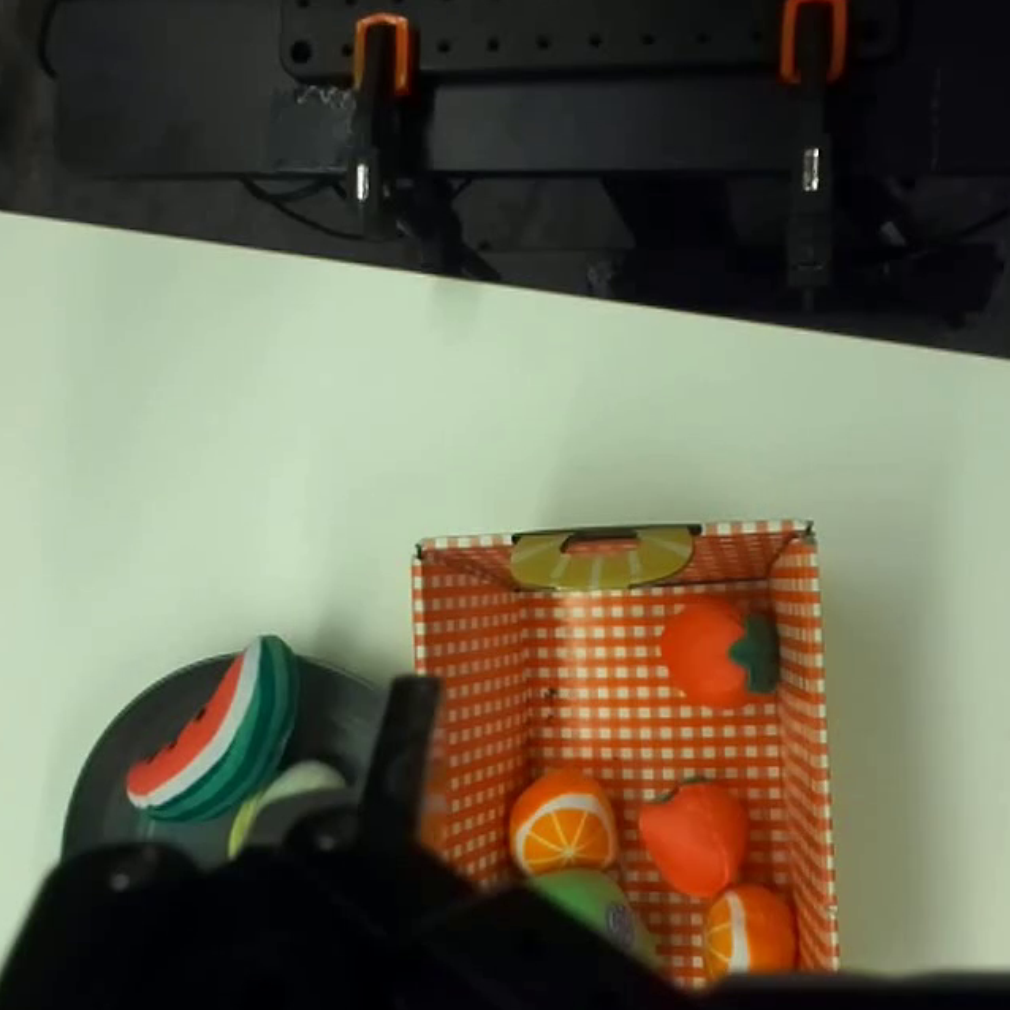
1. The watermelon plush at <209, 771> width?
a) 5.0 cm
b) 8.2 cm
a) 5.0 cm
2. How long is the watermelon plush at <209, 771> please?
a) 10.5 cm
b) 16.6 cm
a) 10.5 cm
